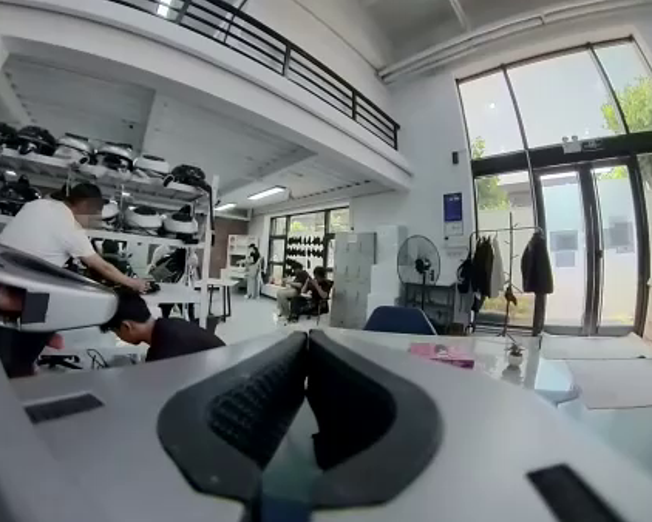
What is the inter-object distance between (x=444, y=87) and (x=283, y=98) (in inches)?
136.47

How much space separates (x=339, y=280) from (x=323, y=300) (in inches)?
22.39

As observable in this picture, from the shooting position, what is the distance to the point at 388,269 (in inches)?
152.16

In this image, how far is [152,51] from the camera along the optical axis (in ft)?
3.598

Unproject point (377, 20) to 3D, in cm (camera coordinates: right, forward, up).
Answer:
(113.1, 310.8, 463.3)

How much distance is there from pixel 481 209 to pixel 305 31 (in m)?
3.994

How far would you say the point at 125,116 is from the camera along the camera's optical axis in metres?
1.999

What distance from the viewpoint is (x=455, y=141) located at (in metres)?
3.426

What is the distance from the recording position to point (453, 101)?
3368 millimetres

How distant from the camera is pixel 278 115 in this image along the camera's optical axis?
200.2cm

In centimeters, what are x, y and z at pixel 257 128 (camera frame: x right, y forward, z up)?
(-87.4, 258.8, 166.8)

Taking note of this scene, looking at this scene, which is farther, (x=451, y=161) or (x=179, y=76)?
(x=451, y=161)

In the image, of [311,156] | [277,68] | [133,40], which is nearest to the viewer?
[133,40]

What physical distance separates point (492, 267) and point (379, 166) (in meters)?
2.168

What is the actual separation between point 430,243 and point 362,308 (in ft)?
5.362

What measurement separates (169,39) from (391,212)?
4.132 metres

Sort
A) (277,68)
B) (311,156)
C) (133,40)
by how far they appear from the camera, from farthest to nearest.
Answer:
1. (311,156)
2. (277,68)
3. (133,40)

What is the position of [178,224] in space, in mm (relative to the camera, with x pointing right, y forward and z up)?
(-1141, 1598, 251)

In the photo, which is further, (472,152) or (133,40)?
(472,152)

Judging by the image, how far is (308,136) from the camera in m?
2.298

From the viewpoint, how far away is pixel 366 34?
323.9 centimetres

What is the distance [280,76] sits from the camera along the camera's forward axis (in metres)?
1.857

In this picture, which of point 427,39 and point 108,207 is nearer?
point 108,207
